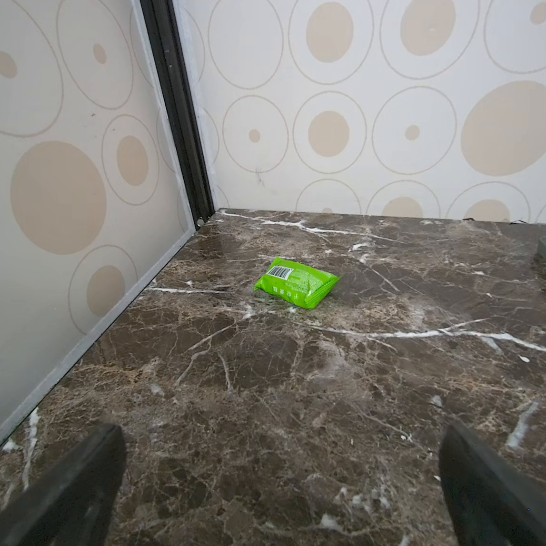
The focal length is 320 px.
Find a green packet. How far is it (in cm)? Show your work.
Location: (290, 281)
Edges: (265, 273), (326, 294)
Size in the image = sqrt((326 - 265)^2 + (294 - 273)^2) = 65 px
Physical size: about 6.5 cm
Depth = focal length * physical size / size in the image = 320 * 6.5 / 65 = 32.0 cm
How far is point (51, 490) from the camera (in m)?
0.068
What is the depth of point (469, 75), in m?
0.384
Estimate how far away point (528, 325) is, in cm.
27.2
